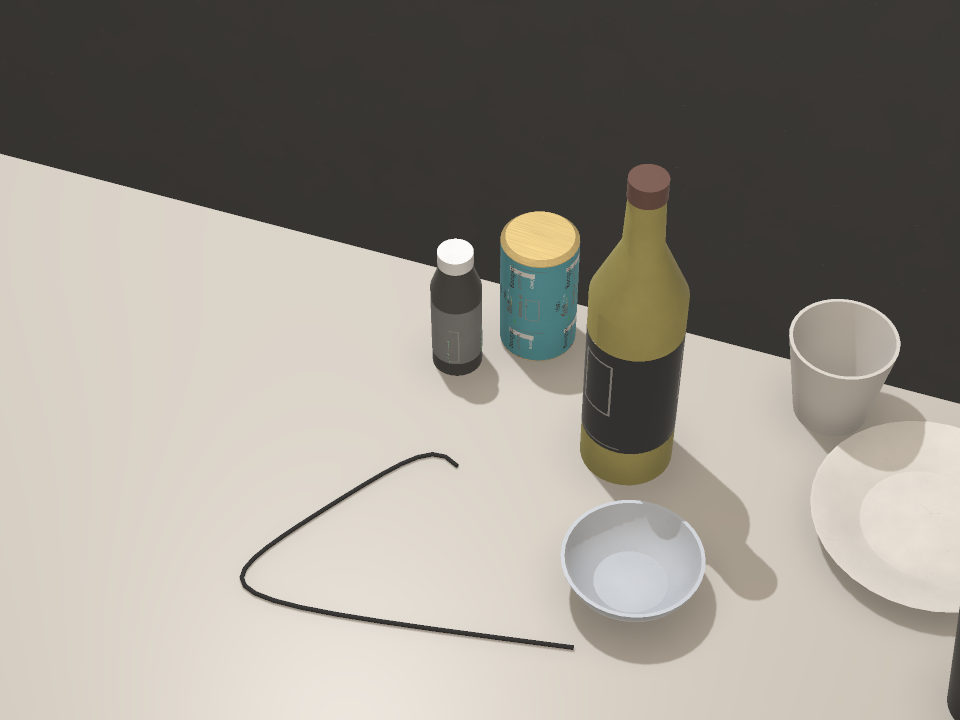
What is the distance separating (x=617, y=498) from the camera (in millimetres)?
1482

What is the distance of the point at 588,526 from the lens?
143.0 cm

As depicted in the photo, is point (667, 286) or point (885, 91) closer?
point (667, 286)

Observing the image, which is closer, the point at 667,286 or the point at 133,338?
the point at 667,286

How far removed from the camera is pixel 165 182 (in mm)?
2272

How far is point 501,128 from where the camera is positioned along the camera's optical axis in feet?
6.583

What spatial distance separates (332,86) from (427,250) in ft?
0.805

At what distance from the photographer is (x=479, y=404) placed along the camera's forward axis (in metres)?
1.550

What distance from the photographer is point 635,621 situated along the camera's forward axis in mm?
1373

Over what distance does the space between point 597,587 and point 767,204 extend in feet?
2.184

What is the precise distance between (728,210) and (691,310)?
0.168 meters

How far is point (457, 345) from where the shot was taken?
1.543 meters

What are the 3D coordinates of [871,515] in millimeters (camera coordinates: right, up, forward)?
(313, -124, 1464)

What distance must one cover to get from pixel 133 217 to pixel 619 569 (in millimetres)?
592

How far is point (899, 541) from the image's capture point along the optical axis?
1.446m

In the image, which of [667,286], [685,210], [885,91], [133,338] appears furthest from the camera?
[685,210]

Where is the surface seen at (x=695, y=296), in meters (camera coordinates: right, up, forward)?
(0.245, 0.072, 2.084)
